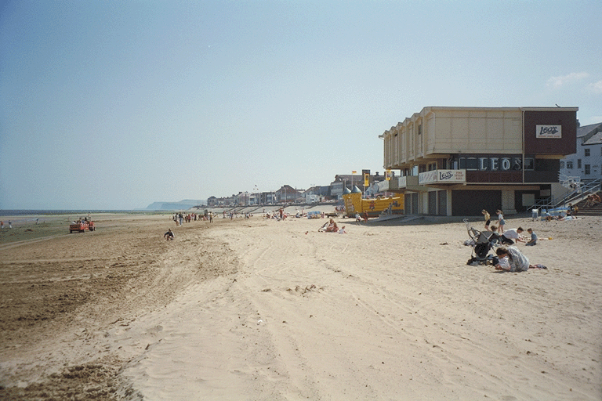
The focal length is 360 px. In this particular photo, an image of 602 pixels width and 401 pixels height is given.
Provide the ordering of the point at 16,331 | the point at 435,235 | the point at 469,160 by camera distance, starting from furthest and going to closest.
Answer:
1. the point at 469,160
2. the point at 435,235
3. the point at 16,331

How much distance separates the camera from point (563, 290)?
7648mm

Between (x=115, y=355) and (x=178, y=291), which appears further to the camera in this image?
(x=178, y=291)

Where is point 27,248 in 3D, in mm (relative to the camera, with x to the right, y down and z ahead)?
(-16419, 2889, 21688)

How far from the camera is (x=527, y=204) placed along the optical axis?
1282 inches

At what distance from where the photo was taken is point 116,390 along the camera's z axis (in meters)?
4.45

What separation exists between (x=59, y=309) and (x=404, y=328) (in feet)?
25.5

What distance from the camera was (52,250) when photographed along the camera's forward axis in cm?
2050

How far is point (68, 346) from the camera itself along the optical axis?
20.2ft

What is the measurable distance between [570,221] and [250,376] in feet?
77.6

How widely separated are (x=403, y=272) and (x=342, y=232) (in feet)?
44.4

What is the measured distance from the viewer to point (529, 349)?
16.3 ft

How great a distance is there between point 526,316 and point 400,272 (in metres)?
4.23

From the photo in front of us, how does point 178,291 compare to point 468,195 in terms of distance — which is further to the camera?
point 468,195

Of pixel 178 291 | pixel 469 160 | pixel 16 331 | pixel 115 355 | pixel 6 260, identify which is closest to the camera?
pixel 115 355

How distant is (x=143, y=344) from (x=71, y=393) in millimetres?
1390

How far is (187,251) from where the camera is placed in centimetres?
1783

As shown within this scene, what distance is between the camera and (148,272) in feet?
42.0

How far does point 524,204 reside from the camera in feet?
107

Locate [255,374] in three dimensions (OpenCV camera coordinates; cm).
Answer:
(-56, 219, 454)

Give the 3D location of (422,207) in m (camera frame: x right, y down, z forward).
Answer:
(13.12, 0.72, 38.94)

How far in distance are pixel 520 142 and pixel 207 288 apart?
3239cm
